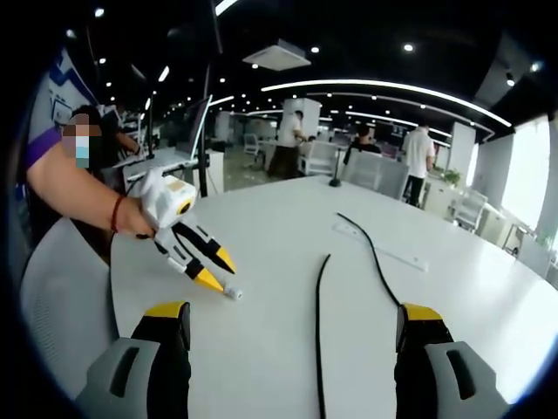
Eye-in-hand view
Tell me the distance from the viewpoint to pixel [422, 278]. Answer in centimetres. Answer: 33.9
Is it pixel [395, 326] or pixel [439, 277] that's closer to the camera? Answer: pixel [395, 326]
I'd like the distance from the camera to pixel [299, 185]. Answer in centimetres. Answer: 92.4
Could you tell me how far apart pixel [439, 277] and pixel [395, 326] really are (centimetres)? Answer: 24.1
